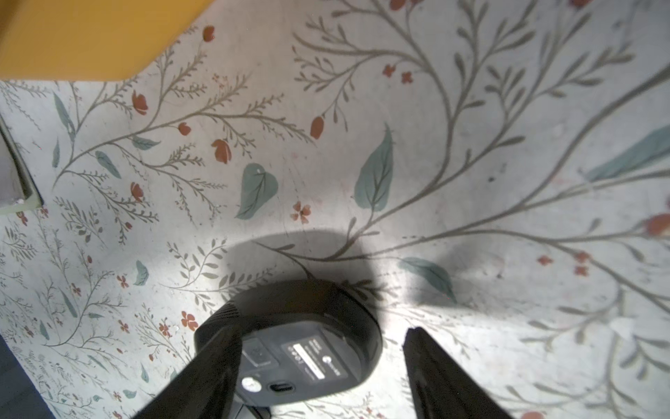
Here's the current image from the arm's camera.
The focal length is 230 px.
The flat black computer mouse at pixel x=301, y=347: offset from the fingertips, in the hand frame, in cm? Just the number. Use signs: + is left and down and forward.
1.1, 1.2, 0.4
